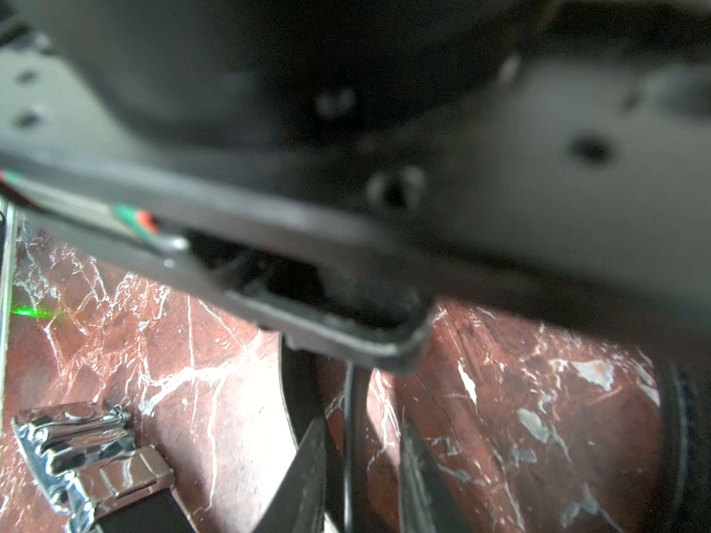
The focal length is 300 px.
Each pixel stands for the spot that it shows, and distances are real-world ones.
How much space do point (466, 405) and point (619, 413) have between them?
0.056 metres

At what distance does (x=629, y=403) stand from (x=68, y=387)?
0.322m

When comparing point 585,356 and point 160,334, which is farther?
point 160,334

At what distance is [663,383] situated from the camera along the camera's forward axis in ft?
0.369

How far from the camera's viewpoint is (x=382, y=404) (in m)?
0.143

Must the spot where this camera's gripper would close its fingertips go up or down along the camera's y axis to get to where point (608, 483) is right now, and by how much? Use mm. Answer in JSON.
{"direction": "down", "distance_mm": 25}

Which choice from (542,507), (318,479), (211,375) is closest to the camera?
(318,479)

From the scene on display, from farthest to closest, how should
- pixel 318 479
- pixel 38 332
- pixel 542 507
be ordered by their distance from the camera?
pixel 38 332, pixel 542 507, pixel 318 479

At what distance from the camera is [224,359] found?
178 mm

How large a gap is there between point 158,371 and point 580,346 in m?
0.230

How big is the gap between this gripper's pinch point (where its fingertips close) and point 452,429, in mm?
56

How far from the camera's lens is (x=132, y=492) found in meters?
0.146

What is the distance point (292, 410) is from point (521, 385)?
0.102 metres

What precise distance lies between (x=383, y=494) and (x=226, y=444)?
0.087 meters

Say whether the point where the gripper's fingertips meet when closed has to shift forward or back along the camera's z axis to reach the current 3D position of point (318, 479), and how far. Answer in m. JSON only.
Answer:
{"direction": "back", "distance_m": 0.020}

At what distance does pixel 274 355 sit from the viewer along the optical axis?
0.169 metres

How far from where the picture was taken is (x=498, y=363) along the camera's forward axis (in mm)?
133

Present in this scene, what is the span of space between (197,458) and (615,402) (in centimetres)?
19.8

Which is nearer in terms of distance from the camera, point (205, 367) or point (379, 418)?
point (379, 418)

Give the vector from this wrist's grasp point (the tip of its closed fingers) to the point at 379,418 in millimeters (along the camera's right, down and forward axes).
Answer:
(9, 17, 46)

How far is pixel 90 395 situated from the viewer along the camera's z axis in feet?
0.665

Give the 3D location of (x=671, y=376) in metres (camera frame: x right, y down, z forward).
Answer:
(0.117, 0.038, 0.109)

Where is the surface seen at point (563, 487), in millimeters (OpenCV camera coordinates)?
(79, 78, 113)

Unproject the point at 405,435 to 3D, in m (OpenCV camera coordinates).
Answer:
(0.014, 0.044, 0.083)

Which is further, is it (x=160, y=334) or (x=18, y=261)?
(x=18, y=261)

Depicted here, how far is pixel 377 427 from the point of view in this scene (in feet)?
0.461

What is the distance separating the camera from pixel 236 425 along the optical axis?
6.42 inches
